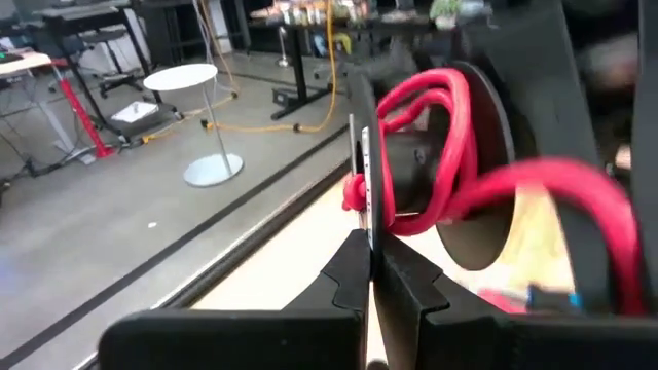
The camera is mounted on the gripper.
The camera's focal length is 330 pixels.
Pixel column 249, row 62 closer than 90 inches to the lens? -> No
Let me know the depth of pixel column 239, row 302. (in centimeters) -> ~42.5 centimeters
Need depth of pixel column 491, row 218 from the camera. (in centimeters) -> ~10.5 centimeters
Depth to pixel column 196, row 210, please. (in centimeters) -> ~194.8 centimeters
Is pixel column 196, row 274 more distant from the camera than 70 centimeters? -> No
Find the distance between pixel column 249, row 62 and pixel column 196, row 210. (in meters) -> ~3.337 meters
